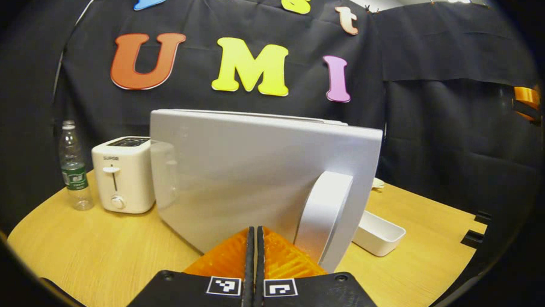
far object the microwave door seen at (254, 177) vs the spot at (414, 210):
The spot at (414, 210)
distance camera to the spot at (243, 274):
0.083 metres
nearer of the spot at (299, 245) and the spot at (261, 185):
The spot at (299, 245)
